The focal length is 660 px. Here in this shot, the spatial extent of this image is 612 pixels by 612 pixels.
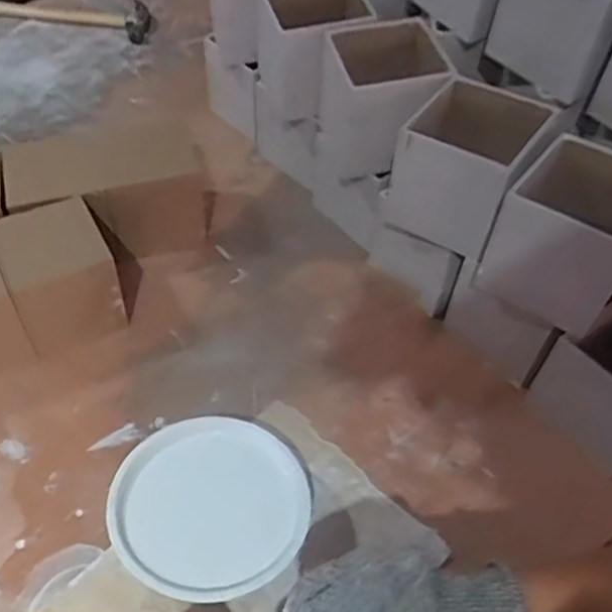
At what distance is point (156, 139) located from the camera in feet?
3.01

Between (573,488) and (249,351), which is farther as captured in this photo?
(249,351)

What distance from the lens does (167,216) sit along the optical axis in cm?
79.6

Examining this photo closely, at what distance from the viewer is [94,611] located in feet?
1.77

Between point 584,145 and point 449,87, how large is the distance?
5.51 inches

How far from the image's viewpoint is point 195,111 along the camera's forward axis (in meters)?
1.00

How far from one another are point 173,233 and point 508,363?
41.3 cm

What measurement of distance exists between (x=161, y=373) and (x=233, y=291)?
0.13m

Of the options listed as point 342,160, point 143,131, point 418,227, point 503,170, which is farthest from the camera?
point 143,131

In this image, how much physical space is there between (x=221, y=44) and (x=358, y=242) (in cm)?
33.7

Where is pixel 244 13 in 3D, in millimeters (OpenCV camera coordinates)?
(-80, -356, 880)

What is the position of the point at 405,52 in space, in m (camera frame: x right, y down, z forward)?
(0.101, -0.260, 0.757)

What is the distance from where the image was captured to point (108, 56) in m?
1.13

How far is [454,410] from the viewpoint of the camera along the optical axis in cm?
69.5

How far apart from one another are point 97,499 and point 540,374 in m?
0.45

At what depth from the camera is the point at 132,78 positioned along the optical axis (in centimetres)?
108.6

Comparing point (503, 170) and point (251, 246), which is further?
point (251, 246)

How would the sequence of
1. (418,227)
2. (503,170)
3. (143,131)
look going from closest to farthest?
(503,170) → (418,227) → (143,131)

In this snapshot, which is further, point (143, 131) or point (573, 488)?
point (143, 131)

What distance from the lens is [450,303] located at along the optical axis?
75.3 cm

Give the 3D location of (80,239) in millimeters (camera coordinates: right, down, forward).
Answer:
(-236, -68, 692)

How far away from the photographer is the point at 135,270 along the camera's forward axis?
821 millimetres

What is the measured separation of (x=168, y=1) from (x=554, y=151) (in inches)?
32.36
